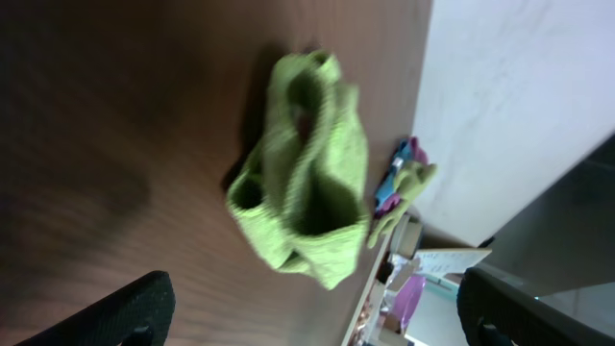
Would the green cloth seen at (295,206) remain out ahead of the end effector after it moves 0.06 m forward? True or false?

False.

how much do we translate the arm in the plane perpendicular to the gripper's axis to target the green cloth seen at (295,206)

To face the green cloth seen at (295,206) head-on, the hand should translate 0.005 m to the left and 0.003 m up.

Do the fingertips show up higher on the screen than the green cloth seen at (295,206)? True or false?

False.

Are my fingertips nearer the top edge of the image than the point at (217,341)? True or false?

True.

